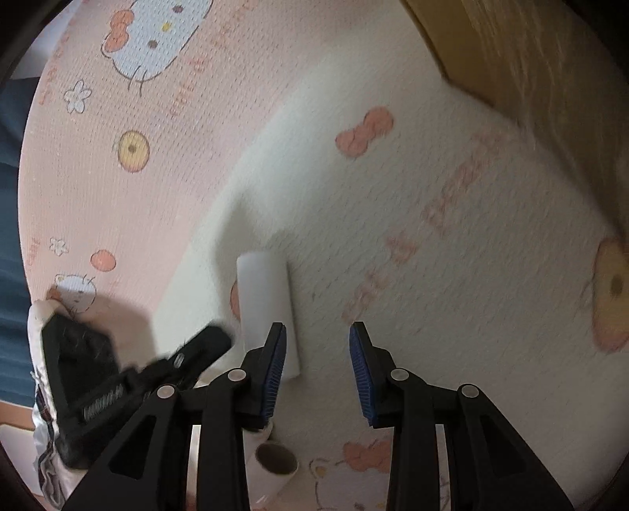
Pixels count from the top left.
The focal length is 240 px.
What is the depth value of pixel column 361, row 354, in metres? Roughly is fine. Pixel column 361, row 354 sits about 0.10 m away.
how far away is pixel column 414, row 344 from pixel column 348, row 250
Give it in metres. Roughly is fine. Somewhere around 0.09 m.
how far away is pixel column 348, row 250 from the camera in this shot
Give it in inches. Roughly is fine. Maybe 8 in.
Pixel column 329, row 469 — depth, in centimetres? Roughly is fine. 17 cm from the camera.
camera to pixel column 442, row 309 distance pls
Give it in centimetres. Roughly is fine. It's about 15 cm away.
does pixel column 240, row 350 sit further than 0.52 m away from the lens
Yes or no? No.
